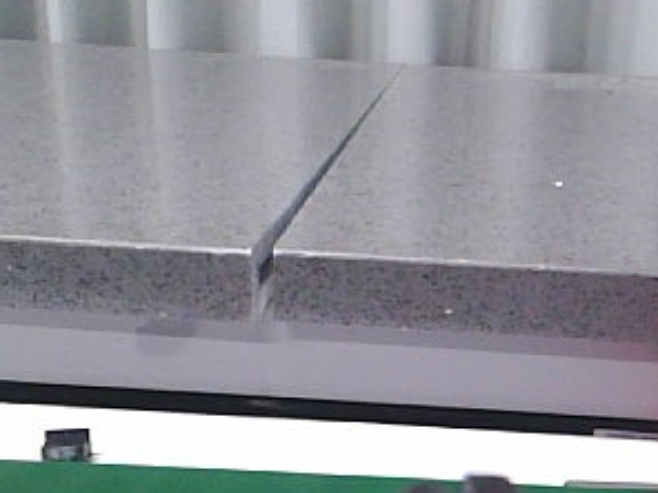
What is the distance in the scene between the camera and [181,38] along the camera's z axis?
1.178m

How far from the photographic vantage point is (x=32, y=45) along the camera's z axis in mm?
1167

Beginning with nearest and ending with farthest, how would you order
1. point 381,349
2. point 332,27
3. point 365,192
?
1. point 381,349
2. point 365,192
3. point 332,27

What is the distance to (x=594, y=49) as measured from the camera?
111.8 centimetres

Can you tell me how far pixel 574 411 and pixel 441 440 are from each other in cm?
7.4

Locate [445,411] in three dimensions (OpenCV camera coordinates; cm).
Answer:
(6.2, 8.8, 57.8)

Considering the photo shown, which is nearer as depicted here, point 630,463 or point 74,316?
point 630,463

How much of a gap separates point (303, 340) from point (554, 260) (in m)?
0.138

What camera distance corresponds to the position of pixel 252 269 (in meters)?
0.550

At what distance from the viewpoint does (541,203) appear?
63.5 cm

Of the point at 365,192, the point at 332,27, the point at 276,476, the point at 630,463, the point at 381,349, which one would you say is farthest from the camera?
the point at 332,27

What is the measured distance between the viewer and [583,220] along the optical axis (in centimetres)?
60.2

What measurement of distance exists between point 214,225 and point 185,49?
63.4cm

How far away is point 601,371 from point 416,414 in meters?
0.100

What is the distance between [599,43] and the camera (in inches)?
43.84

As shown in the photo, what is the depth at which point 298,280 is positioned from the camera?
0.550 m

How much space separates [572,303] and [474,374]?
69 millimetres

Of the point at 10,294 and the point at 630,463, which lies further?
the point at 10,294

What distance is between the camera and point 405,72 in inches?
41.97

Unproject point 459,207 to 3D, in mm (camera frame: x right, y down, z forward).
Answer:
(74, -22, 624)

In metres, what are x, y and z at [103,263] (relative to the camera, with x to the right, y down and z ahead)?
(-0.111, 0.008, 0.562)

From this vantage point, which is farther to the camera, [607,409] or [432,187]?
[432,187]

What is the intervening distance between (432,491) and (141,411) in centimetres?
50.3
